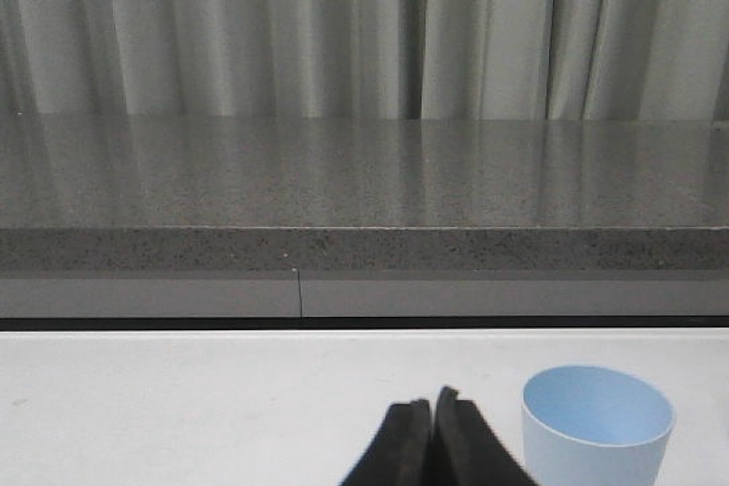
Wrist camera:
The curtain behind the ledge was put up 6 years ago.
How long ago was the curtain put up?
6 years ago
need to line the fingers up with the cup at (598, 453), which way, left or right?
right
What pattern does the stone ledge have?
The stone ledge has a fine, dark speckled pattern.
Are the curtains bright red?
No, they are grey.
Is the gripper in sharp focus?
No, the dark gripper at the bottom edge looks blurry.
